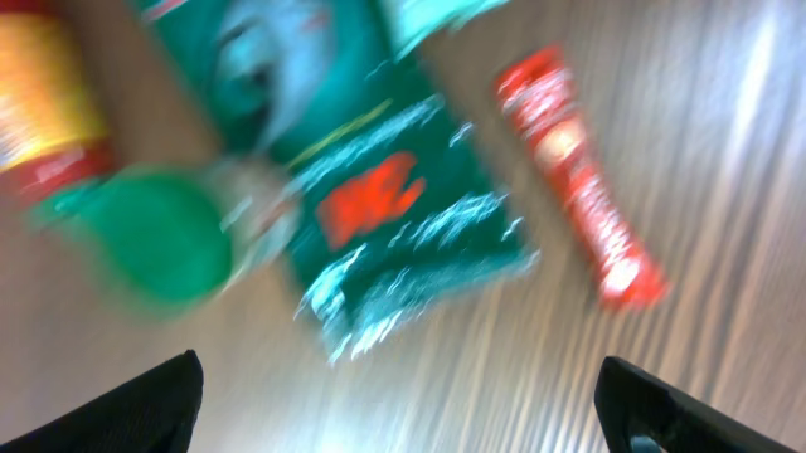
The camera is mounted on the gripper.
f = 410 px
<question>Sideways move to line up with the red snack stick, please. Answer in millimetres.</question>
<answer>104 right</answer>
<question>Is the separation between the green pouch and the tool tip below 90 mm?</question>
<answer>no</answer>
<question>Along the approach vector, what's the offset from the TCP to the red snack stick (millimetres)? Digits only.</question>
<answer>157</answer>
